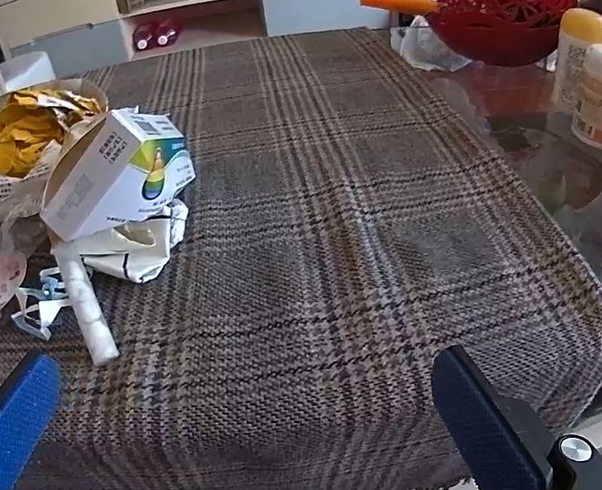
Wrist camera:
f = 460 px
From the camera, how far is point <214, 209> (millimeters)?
Around 305 mm.
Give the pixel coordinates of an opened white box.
<117, 175>
